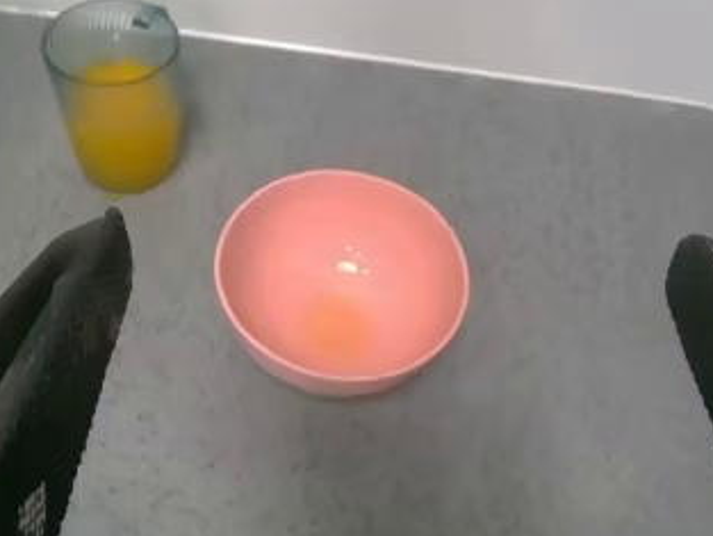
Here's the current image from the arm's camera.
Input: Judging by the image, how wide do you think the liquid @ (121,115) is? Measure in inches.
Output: 2.9 in.
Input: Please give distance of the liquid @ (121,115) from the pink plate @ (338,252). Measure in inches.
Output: 6.5 in.
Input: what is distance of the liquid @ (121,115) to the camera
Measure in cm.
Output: 47.2 cm.
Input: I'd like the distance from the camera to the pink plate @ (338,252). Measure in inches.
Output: 19.5 in.
